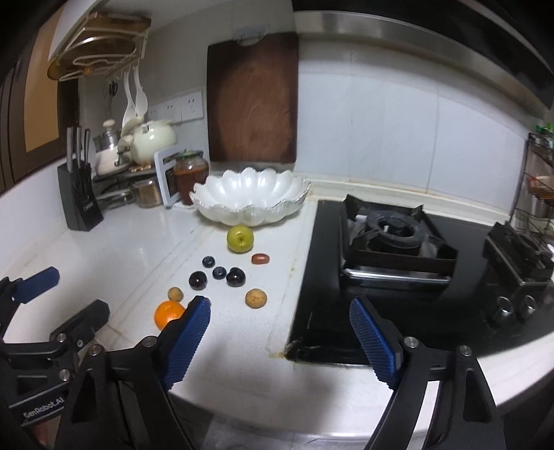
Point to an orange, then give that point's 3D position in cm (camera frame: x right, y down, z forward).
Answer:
(168, 313), at (-13.1, 8.9, 21.5)

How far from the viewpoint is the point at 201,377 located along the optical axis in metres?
0.182

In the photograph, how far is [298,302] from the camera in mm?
272

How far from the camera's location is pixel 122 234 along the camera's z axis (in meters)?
0.441

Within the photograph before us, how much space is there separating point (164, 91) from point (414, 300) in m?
0.883

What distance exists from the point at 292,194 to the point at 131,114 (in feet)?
1.973

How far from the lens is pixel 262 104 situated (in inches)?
19.24

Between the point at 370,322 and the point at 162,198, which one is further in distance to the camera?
the point at 162,198

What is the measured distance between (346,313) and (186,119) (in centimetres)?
69.7

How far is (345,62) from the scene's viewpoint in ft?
1.309

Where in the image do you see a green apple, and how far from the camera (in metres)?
(240,238), 0.355 metres

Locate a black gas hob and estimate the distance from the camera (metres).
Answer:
[398, 242], 0.312 metres

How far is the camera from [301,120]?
1.704 ft

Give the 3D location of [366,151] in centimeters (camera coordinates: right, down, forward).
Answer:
(23.8, -24.0, 52.3)

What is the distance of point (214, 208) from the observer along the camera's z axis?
386 millimetres

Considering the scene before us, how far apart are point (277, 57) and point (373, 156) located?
380 millimetres

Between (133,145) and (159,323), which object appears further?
(133,145)

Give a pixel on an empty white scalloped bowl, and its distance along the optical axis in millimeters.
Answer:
[251,197], 578 millimeters

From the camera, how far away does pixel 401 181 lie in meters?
0.539

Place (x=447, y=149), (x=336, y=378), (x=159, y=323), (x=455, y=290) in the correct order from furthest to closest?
(x=447, y=149)
(x=455, y=290)
(x=159, y=323)
(x=336, y=378)

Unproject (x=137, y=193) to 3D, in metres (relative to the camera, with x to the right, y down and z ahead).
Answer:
(-0.442, -0.139, 0.545)
